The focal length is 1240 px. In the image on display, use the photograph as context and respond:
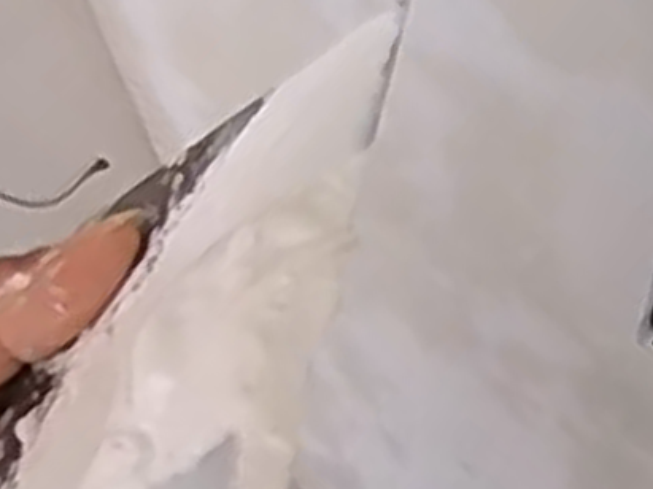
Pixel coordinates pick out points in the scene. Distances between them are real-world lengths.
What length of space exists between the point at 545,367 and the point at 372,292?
0.659 ft

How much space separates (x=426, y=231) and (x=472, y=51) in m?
0.275

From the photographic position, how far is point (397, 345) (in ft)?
4.498

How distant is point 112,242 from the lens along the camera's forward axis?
10.02 inches

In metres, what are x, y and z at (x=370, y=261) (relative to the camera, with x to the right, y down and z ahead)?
(0.042, 0.015, 1.162)

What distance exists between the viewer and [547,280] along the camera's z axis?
3.349 feet

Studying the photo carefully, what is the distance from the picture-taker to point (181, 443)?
202 mm

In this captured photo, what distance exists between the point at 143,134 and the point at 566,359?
464 mm

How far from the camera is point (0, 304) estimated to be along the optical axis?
24.7 centimetres

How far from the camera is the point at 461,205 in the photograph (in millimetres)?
997

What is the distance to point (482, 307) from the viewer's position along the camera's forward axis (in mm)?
1168

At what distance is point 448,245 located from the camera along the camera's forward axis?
1.067 meters

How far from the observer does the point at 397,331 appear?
1.334 meters

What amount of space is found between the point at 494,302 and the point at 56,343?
91.3cm

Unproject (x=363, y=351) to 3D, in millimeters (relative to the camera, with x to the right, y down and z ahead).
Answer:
(43, 124, 1447)

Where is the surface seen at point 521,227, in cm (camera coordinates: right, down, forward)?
(15.5, -1.3, 97.0)

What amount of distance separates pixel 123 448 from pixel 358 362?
4.285 ft
